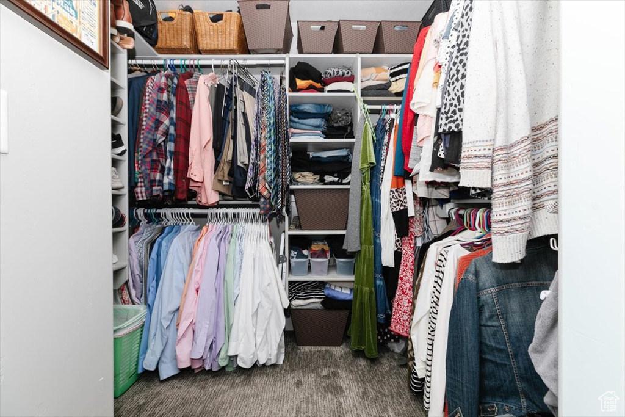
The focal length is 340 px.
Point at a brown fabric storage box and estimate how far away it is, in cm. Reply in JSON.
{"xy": [318, 326], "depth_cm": 222.1}
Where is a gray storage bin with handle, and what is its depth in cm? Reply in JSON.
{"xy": [396, 36], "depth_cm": 220.6}
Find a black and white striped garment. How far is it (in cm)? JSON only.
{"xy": [433, 322], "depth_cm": 145.0}
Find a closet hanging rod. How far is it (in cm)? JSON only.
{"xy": [205, 61], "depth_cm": 218.1}
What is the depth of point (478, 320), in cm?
127.6
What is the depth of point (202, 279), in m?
1.963
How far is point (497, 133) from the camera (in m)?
1.130
